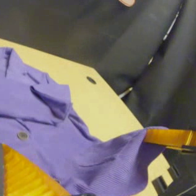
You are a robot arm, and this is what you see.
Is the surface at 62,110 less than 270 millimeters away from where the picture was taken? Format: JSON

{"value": false}

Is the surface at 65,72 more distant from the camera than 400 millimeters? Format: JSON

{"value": true}

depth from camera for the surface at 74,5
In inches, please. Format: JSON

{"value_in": 29.5}

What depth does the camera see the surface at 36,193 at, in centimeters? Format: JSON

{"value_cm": 9.3}

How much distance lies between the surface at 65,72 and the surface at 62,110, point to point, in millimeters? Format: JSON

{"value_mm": 343}

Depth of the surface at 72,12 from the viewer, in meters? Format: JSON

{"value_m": 0.768}

